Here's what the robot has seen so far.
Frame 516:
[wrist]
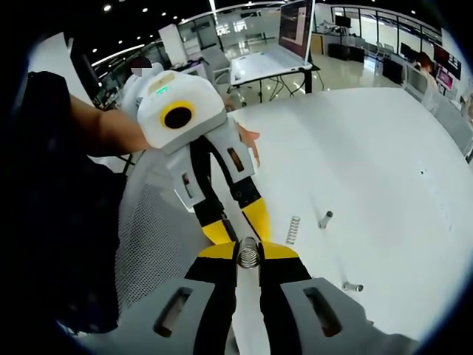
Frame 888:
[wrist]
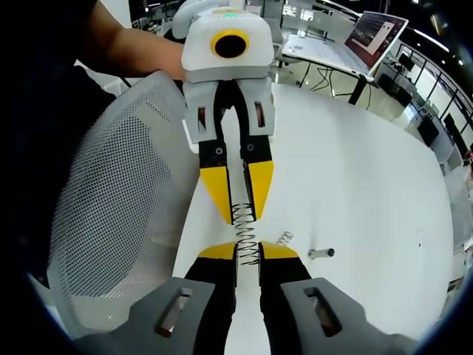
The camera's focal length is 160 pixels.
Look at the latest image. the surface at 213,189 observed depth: 121 millimetres.
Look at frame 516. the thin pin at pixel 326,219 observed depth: 217 millimetres.
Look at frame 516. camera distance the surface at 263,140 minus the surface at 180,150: 282 millimetres.
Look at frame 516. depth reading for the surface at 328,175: 317 millimetres.
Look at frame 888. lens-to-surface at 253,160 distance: 125 millimetres.
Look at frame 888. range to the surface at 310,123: 352 millimetres.
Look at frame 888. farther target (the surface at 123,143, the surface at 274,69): The surface at 274,69.
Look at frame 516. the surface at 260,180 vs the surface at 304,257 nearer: The surface at 304,257.
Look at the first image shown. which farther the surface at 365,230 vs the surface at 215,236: The surface at 365,230.
